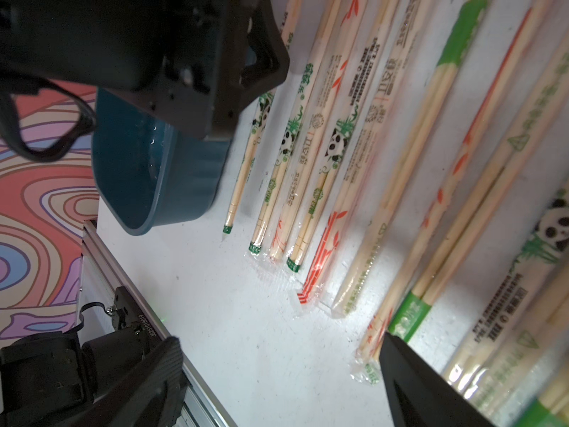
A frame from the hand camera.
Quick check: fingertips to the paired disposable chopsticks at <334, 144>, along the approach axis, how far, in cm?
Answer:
around 10.2 centimetres
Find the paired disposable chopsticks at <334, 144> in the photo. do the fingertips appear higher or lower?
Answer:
lower
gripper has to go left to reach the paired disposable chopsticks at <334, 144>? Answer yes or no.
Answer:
no
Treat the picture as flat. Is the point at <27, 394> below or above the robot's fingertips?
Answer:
below
